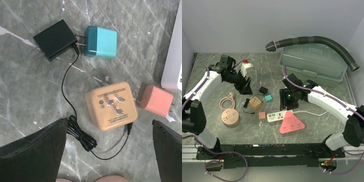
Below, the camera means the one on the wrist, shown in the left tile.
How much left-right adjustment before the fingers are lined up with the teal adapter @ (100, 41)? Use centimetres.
1.8 centimetres to the left

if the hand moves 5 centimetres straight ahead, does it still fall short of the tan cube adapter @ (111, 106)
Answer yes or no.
yes

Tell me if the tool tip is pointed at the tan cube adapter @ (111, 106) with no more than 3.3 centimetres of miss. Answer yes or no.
no

